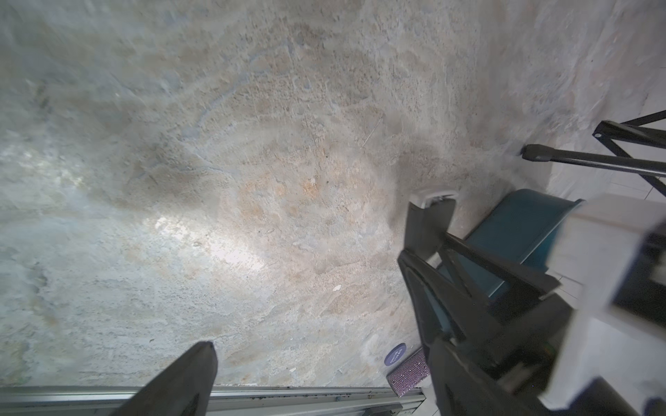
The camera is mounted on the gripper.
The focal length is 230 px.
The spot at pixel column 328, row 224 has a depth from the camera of 180 millimeters.
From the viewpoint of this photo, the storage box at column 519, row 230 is 279 millimeters away.
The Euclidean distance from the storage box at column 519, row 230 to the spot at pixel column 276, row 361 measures 310 millimeters.
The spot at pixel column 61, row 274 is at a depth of 110 millimeters.
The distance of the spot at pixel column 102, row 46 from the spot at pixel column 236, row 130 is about 52 millimeters.
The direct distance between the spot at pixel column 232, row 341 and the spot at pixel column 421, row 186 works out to 205 millimeters.
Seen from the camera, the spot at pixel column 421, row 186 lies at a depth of 216 millimeters.
